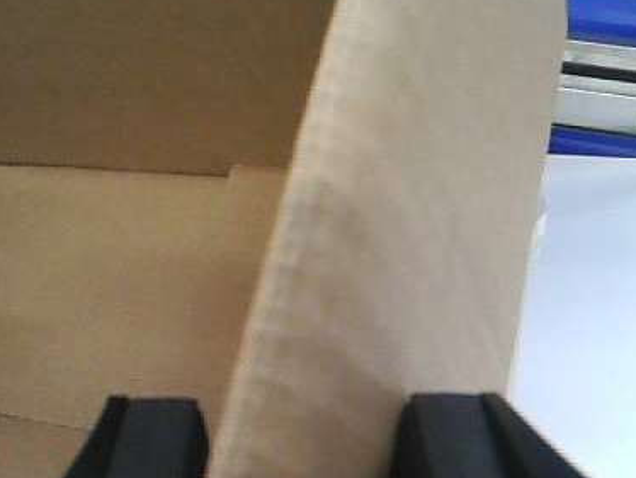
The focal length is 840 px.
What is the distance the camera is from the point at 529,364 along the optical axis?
0.621m

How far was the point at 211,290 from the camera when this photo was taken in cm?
36.2

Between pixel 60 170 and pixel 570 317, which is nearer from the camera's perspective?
pixel 60 170

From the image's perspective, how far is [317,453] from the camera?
0.085 m

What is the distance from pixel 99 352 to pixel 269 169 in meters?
0.109

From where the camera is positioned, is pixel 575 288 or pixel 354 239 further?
pixel 575 288

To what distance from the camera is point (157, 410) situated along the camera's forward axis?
0.319ft

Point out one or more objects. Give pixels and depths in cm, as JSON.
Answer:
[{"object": "silver shelf rail", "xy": [624, 87], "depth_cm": 81.0}, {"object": "box", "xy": [429, 131], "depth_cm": 11.2}]

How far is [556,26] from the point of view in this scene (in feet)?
0.702

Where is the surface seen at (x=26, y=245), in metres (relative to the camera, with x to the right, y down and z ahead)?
(-0.138, 0.003, 0.393)

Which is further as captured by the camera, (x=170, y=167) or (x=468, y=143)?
(x=170, y=167)

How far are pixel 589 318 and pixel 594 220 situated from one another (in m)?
0.119

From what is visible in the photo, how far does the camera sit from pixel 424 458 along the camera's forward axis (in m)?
0.092

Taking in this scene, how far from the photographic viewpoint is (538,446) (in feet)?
0.301

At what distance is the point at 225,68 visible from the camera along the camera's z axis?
300 mm

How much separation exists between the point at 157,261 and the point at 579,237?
45.4 cm

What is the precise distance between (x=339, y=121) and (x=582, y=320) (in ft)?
1.962

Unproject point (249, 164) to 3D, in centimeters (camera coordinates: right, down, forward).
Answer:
(-3.1, -3.4, 37.4)
